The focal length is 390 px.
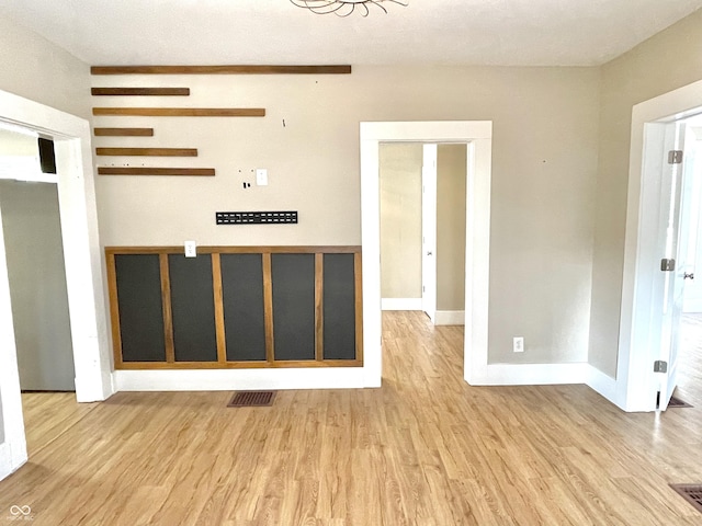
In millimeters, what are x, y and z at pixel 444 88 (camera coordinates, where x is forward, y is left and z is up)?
(2912, -704, 1314)

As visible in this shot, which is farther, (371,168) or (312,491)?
(371,168)

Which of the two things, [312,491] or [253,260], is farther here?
[253,260]

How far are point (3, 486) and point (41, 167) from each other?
6.69ft

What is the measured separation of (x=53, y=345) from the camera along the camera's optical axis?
3.08m

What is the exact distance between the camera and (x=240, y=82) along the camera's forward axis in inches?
114

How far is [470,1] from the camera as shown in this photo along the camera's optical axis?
2.01 metres

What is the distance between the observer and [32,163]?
2.73m

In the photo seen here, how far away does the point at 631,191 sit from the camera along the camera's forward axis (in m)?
2.63

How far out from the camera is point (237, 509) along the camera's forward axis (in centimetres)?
186

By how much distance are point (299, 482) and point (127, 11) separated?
8.84ft

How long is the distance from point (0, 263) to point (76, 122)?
1159 millimetres

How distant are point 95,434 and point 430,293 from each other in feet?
12.8

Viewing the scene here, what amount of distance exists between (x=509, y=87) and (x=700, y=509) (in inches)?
108

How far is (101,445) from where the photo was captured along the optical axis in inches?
94.4

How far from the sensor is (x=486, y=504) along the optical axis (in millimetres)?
1868

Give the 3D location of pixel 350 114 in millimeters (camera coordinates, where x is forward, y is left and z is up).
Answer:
(2926, 4, 1121)

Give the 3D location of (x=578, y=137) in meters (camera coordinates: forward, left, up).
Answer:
(2.97, -1.74, 0.96)

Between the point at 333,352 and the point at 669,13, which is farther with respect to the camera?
the point at 333,352

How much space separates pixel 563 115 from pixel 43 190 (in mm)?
3982

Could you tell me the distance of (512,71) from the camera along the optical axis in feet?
9.56
